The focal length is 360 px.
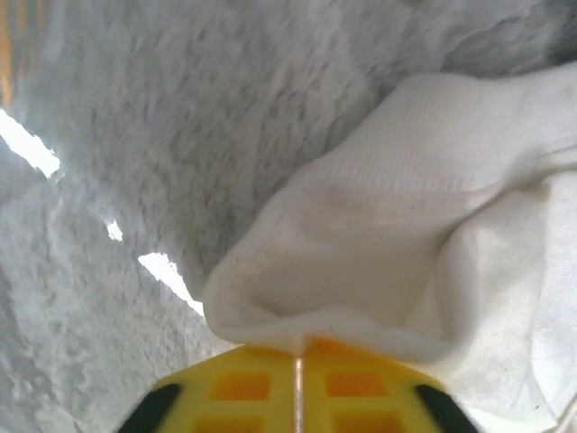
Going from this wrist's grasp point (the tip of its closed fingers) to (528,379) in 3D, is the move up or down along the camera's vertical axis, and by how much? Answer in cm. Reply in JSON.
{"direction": "down", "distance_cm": 2.0}

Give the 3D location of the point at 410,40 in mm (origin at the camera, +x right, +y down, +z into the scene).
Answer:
(23, -35, 69)

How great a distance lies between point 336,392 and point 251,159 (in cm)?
5.1

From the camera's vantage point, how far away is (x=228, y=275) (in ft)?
0.27

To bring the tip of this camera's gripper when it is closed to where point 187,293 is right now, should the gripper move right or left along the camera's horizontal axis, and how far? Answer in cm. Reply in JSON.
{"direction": "left", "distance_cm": 2.8}

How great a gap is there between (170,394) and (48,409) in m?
0.07

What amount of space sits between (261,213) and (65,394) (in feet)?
0.26

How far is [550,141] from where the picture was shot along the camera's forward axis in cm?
8.0

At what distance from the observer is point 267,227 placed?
78 millimetres

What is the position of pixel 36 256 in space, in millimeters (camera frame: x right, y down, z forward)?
(-55, 9, 76)

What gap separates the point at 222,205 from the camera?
7.8 cm

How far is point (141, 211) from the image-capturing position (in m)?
0.07

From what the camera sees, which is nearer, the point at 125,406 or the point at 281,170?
the point at 281,170

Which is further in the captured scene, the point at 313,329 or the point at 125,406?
the point at 125,406

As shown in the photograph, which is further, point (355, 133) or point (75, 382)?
point (75, 382)

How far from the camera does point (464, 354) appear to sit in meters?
0.10

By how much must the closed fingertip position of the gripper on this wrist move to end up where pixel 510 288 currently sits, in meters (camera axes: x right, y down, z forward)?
(0.057, -0.016, 0.000)

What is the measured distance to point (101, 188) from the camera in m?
0.07

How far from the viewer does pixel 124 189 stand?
72 mm

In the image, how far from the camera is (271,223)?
7.8cm

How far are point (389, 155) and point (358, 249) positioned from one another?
0.02 m

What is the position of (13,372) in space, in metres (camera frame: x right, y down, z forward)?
(-0.072, 0.040, 0.090)

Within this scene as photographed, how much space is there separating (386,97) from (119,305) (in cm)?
7.9

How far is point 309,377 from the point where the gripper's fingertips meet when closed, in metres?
0.03

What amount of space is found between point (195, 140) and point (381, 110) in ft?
0.13
